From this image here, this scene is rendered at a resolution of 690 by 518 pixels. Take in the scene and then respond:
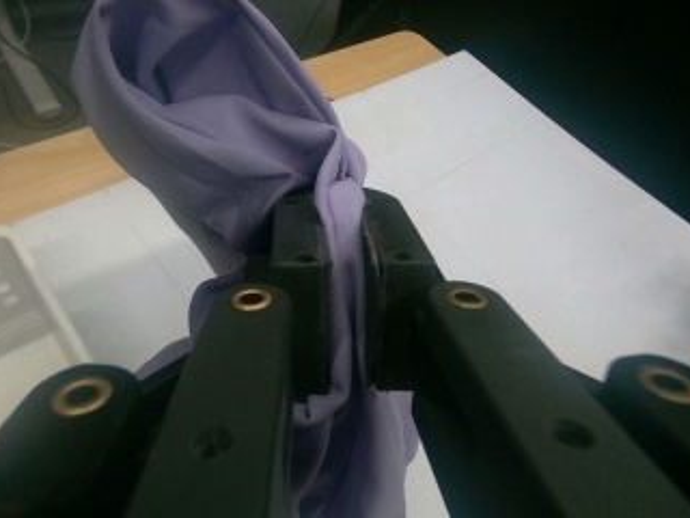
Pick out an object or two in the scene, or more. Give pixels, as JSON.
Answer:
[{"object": "cloth", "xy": [208, 119]}]

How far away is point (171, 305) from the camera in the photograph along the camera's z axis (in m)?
0.35

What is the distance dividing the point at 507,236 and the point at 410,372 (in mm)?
430

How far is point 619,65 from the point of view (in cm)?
74.3

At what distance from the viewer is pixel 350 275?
0.10 metres

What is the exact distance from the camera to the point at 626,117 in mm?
749

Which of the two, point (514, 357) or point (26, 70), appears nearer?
point (514, 357)

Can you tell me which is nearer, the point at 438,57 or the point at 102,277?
the point at 102,277

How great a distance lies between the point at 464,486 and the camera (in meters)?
0.07

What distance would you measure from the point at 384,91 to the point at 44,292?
45.5cm

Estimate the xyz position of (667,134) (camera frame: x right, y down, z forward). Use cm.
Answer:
(45.9, -17.8, 70.3)

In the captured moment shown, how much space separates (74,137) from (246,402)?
18.92 inches

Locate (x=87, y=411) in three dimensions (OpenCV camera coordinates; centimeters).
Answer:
(-3.3, 2.0, 5.8)

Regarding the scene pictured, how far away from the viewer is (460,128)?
576 millimetres

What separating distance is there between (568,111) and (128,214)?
0.74 m

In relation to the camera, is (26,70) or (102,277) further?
(26,70)

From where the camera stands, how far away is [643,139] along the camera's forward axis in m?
0.73

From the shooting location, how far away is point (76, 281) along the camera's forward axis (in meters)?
0.34
